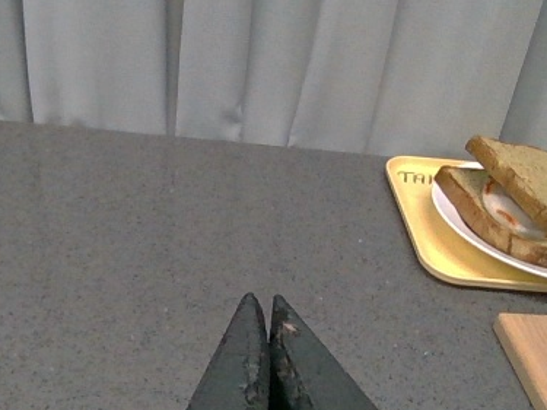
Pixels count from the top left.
I want to know how far the point at 140,384 is from the camera. Give it in centimetres. Format: JSON Answer: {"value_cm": 40.0}
I want to know how far the point at 363,318 is from the camera. Give it in centimetres. Format: JSON Answer: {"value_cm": 49.4}
I want to know how far the point at 12,168 is from the camera. Give it in centimetres. Format: JSON Answer: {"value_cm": 63.1}
I want to know how far the point at 479,330 is from the camera. Give it in centimetres. Format: JSON Answer: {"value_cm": 50.2}
I want to know how far the point at 401,82 is from the camera. Give it in centimetres. Format: JSON Answer: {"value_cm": 70.1}
I want to know how far the point at 320,314 is from the camera. Give it in centimetres. Format: JSON Answer: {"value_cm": 49.1}
Camera-to-point at 123,162 range? Give it in centimetres. Format: JSON Answer: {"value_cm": 67.5}
Give the 3D distance separating the point at 363,318 and the point at 140,384. Give it in centimetres. Format: JSON Answer: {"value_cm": 19.4}
